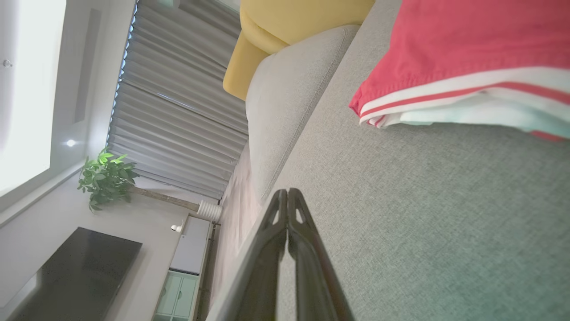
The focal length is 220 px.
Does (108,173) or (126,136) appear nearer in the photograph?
(108,173)

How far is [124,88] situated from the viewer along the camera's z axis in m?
3.169

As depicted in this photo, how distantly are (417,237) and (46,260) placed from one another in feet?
10.306

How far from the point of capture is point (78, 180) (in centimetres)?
304.2

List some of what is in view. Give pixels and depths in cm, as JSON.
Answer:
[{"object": "dark screen", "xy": [75, 272], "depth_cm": 200.7}, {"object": "garment", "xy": [468, 45], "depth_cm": 10.4}, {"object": "potted plant", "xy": [105, 178], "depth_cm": 290.4}]

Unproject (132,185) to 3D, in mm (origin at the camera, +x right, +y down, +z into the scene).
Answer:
(-2225, 101, 3161)

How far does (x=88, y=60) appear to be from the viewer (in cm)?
271.1

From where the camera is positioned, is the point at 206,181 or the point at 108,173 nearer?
the point at 108,173

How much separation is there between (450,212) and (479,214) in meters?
0.014

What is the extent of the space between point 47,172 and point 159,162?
1390 mm

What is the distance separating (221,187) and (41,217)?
235.0 cm

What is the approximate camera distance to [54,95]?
233.0cm

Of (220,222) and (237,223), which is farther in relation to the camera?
(220,222)

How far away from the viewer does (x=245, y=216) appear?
2.130 m

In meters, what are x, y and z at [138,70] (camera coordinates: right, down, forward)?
(-2.110, -1.550, 3.096)

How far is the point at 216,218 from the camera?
3.416 metres

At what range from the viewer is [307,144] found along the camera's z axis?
34.1 centimetres

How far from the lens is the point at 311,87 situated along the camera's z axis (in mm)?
548
